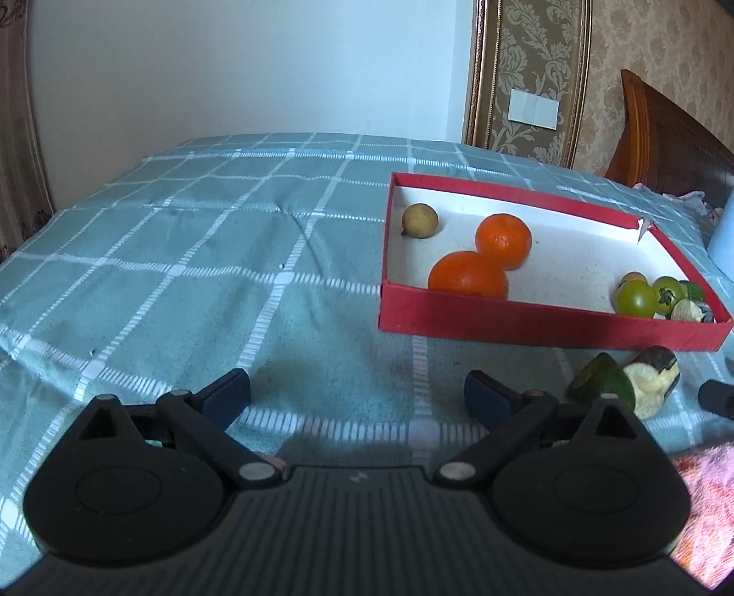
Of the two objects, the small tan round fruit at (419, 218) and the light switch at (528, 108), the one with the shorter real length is the small tan round fruit.
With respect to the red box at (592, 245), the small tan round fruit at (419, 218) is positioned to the left in the frame.
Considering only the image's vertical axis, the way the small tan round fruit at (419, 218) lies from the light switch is down.
